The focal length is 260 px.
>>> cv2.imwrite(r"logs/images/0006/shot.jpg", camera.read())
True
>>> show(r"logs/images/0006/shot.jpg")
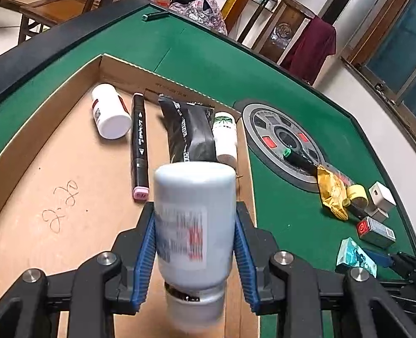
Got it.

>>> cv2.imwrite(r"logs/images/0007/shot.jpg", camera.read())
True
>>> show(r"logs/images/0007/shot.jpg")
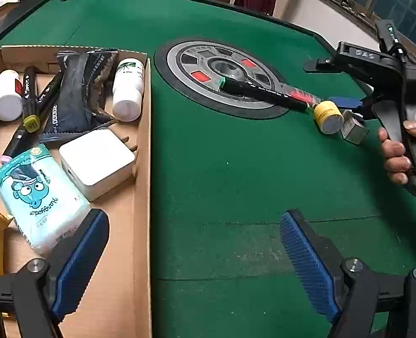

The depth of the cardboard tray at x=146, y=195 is 17 cm.
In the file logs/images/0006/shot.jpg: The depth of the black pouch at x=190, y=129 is 25 cm.
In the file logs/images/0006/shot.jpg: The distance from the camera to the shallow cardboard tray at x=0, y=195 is 14 cm.
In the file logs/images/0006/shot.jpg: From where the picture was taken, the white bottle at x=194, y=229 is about 9 cm away.
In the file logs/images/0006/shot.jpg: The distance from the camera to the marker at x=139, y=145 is 24 cm.
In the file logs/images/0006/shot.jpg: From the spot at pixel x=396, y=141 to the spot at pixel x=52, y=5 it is 211 cm.
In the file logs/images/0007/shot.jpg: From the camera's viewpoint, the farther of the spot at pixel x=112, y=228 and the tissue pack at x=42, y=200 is the spot at pixel x=112, y=228.
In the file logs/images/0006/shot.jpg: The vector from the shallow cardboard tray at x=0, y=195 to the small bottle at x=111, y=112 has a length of 13 cm.
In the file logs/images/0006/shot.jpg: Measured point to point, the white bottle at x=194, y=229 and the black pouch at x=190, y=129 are 17 cm apart.
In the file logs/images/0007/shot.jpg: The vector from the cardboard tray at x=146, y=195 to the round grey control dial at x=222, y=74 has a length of 26 cm.
